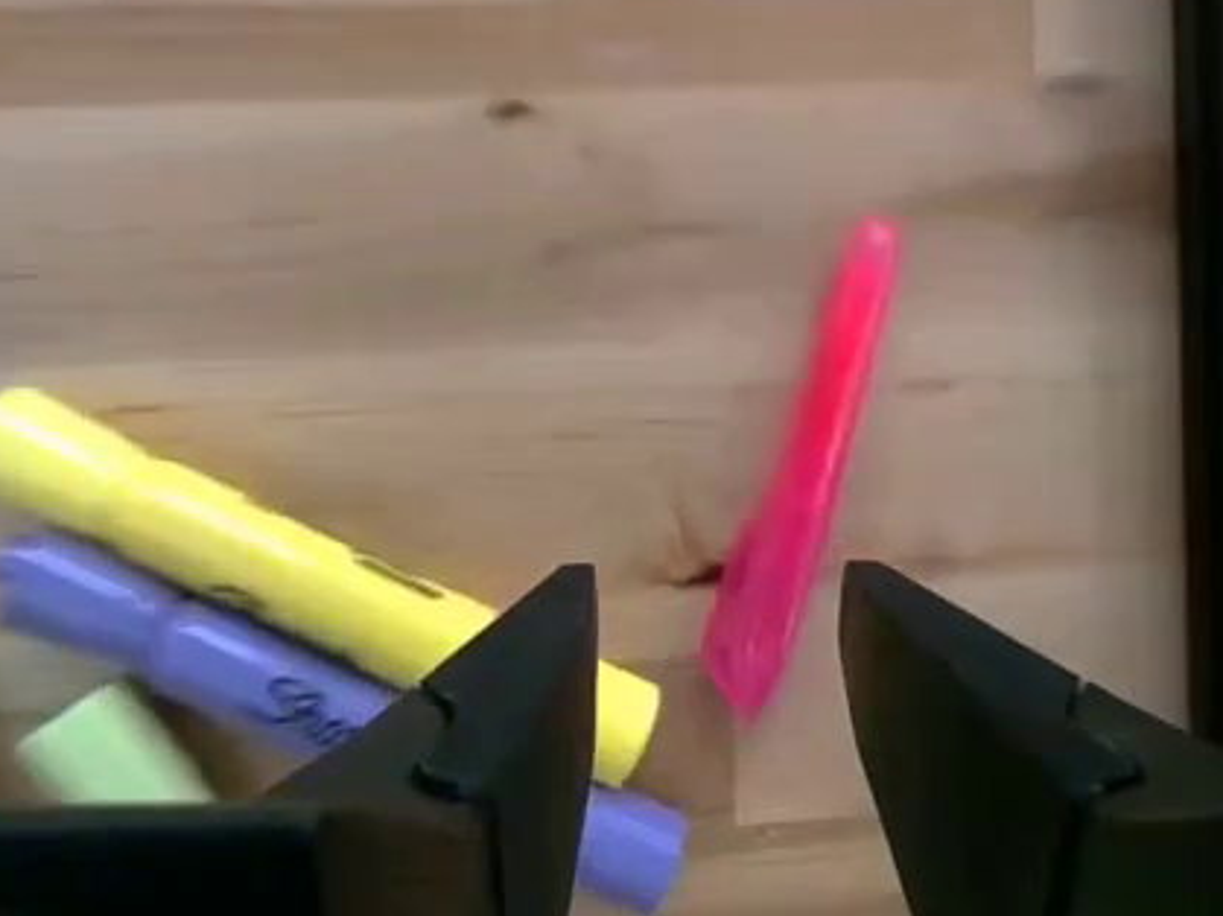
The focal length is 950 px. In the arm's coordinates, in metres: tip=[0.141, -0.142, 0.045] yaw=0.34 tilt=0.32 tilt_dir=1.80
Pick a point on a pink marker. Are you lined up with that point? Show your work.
Pink marker: pixel (795, 485)
Spot straight below the gripper: (685, 522)
Offset right in the image ≈ 0.019 m
Offset up in the image ≈ 0.007 m
Image right, in the arm's axes = (cos(yaw), sin(yaw)) = (cos(0.34), sin(0.34)) = (0.943, 0.333)
Image up, in the arm's axes = (-sin(yaw), cos(yaw)) = (-0.333, 0.943)
Move = offset right × image right + offset up × image up = 0.019 × (0.943, 0.333) + 0.007 × (-0.333, 0.943) = (0.016, 0.013) m
New position = tip + move = (0.141, -0.142) + (0.016, 0.013) = (0.157, -0.129) m
Distance to move = √(0.016² + 0.013²) = 0.021 m
Lined up (within 0.02 m)? 0.021 ≥ 0.02, so no
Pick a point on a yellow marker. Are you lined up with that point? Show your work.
Yellow marker: pixel (272, 570)
Spot straight below the gripper: (685, 522)
Offset right in the image ≈ -0.068 m
Offset up in the image ≈ -0.004 m
Image right, in the arm's axes = (cos(yaw), sin(yaw)) = (cos(0.34), sin(0.34)) = (0.943, 0.333)
Image up, in the arm's axes = (-sin(yaw), cos(yaw)) = (-0.333, 0.943)
Move = offset right × image right + offset up × image up = -0.068 × (0.943, 0.333) + (-0.004) × (-0.333, 0.943) = (-0.063, -0.026) m
New position = tip + move = (0.141, -0.142) + (-0.063, -0.026) = (0.078, -0.168) m
Distance to move = √((-0.063)² + (-0.026)²) = 0.068 m
Lined up (within 0.02 m)? 0.068 ≥ 0.02, so no
